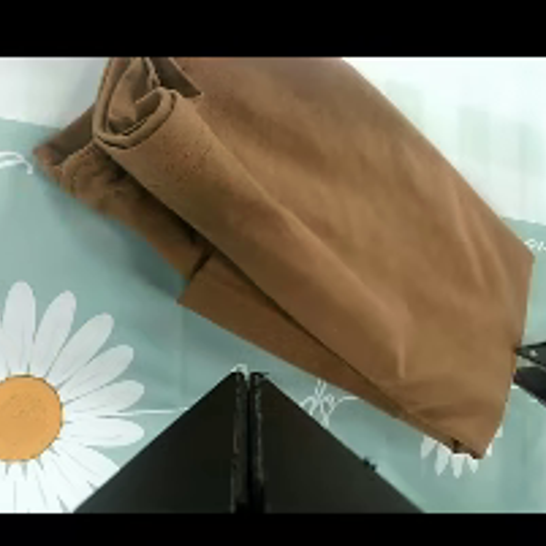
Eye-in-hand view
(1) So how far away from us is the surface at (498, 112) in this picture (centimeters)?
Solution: 51.4 cm
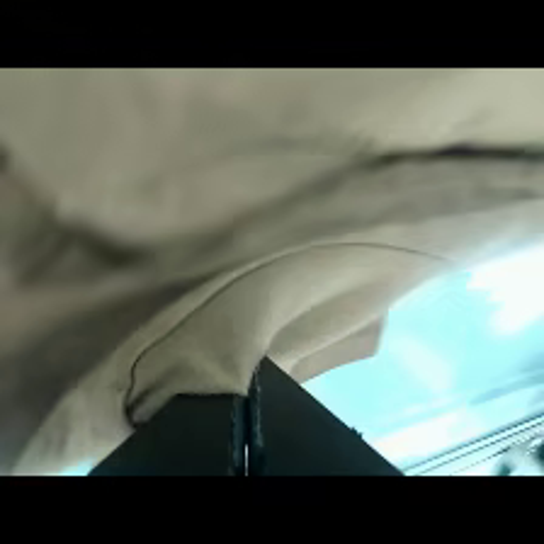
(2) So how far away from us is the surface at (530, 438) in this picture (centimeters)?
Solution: 62.9 cm
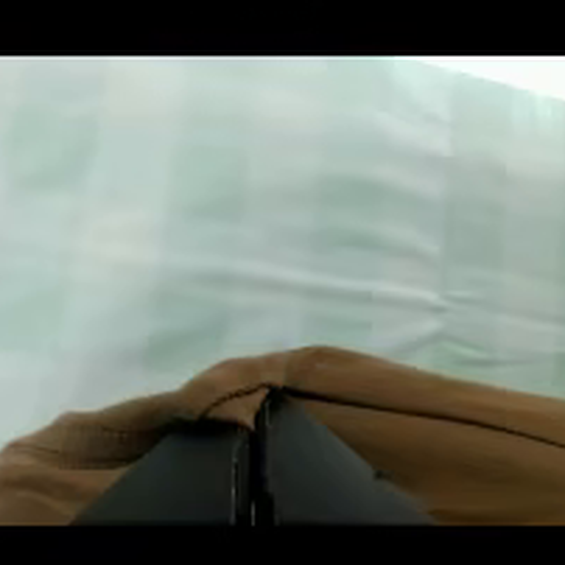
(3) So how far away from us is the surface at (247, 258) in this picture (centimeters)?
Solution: 34.3 cm
